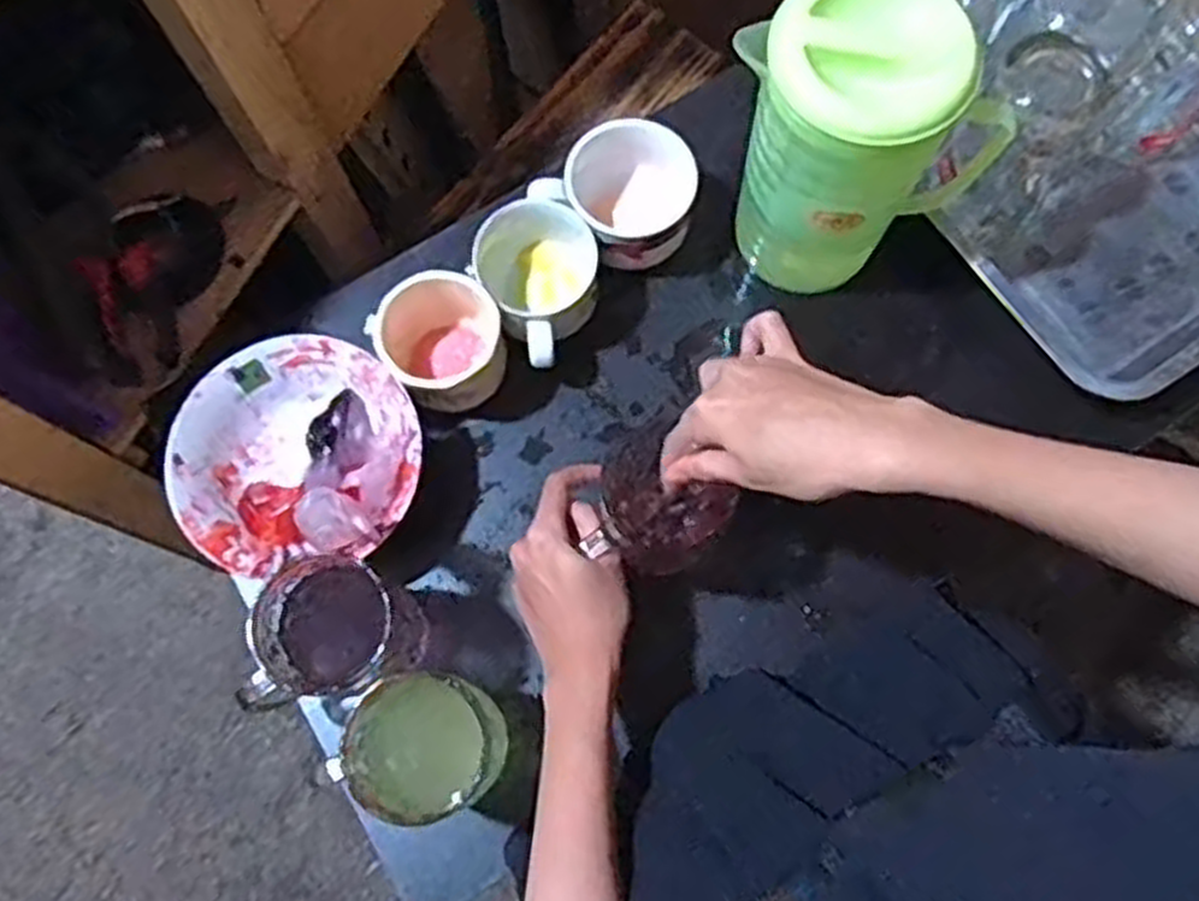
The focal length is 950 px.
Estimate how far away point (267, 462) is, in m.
0.585
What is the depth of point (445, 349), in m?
0.590
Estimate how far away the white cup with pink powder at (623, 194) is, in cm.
65.1
